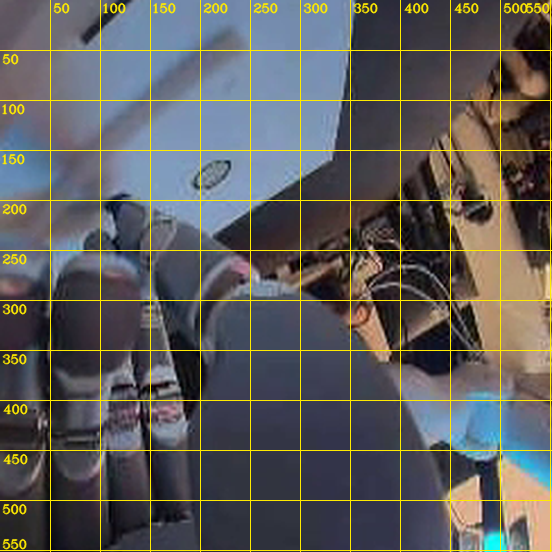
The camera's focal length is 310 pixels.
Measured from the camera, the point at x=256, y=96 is 130 mm away.
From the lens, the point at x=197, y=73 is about 99 mm away.
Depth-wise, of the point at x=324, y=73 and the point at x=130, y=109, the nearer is the point at x=130, y=109.
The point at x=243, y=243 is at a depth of 332 mm.
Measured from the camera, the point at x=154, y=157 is 120 mm away.
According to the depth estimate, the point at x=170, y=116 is 107 mm from the camera.
